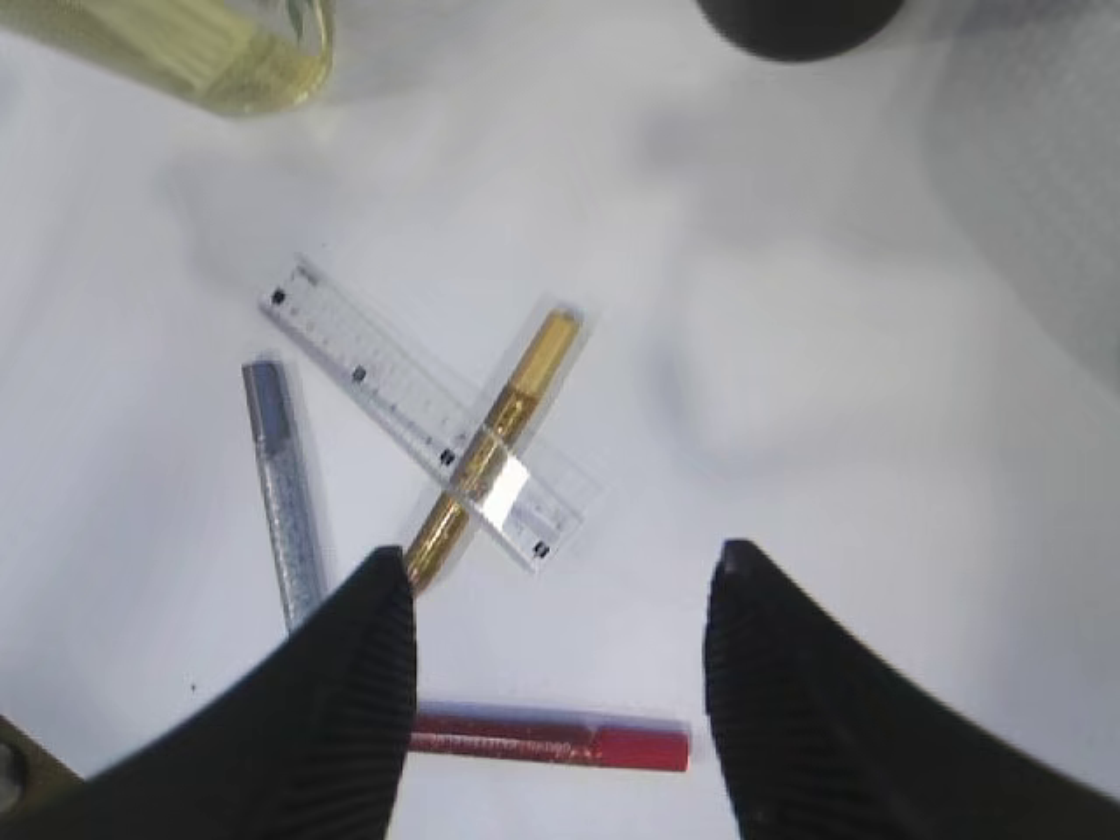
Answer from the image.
Operator: How big is the ruler at x=518, y=506 along its longest side?
Robot: approximately 15.5 centimetres
Operator: is the ruler at x=518, y=506 over 1 centimetre wide
Robot: yes
